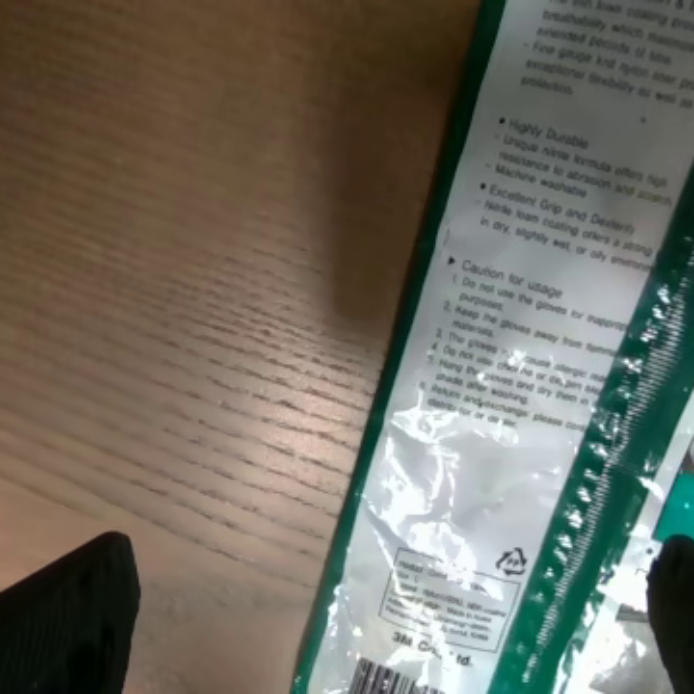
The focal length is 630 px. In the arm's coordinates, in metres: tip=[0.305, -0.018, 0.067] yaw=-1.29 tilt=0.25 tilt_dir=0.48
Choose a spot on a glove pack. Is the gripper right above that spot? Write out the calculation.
Glove pack: pixel (615, 347)
Where the gripper would land: (399, 425)
Gap right in the picture: about 0.051 m
Gap up in the picture: about 0.023 m
Picture right, in the arm's axes = (cos(yaw), sin(yaw)) = (cos(-1.29), sin(-1.29)) = (0.277, -0.961)
Picture up, in the arm's axes = (-sin(yaw), cos(yaw)) = (0.961, 0.277)
Move = gap right * picture right + gap up * picture up = 0.051 * (0.277, -0.961) + 0.023 * (0.961, 0.277) = (0.036, -0.043) m
New position = tip + move = (0.305, -0.018) + (0.036, -0.043) = (0.341, -0.061) m
Distance to move = sqrt(0.036^2 + (-0.043)^2) = 0.056 m
Lined up (within 0.02 m)? 0.056 >= 0.02, so no
